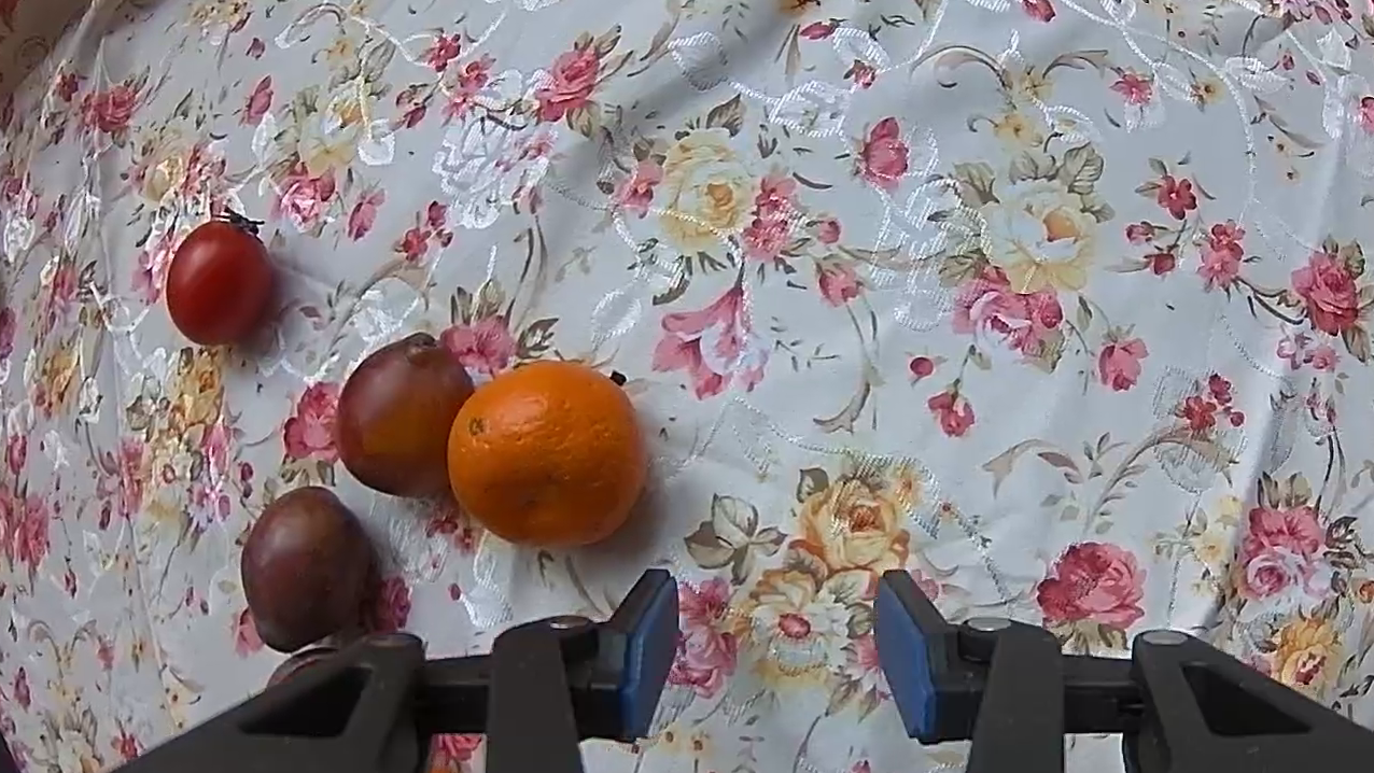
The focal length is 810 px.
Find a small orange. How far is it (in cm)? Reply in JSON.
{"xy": [544, 450], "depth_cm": 15.1}
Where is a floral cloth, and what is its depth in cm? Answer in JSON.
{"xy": [1040, 202], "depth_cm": 18.6}
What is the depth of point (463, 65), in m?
0.20
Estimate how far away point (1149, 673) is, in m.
0.08
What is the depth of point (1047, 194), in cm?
18.6
